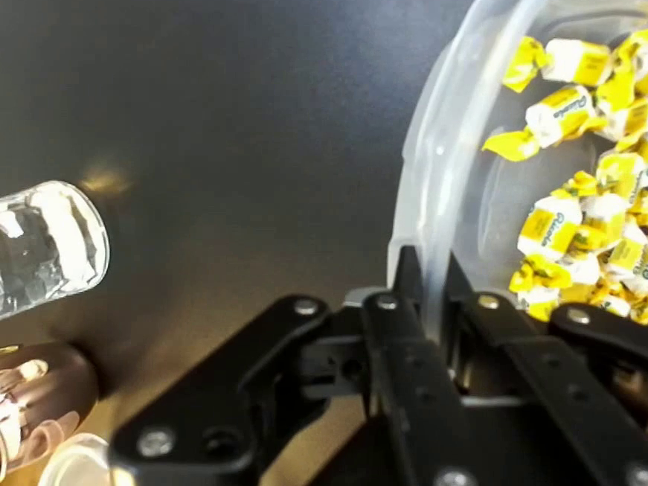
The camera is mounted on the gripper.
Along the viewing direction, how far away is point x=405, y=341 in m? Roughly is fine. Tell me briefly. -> 0.11 metres, roughly.
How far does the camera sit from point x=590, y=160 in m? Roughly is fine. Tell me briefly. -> That's 0.22 metres.
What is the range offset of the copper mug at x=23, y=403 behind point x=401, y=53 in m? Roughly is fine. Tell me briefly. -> The copper mug at x=23, y=403 is 0.19 metres farther back.
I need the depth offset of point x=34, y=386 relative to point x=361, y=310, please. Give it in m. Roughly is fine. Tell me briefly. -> 0.36 metres.
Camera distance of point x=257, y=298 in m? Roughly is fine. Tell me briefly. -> Its depth is about 0.38 metres.
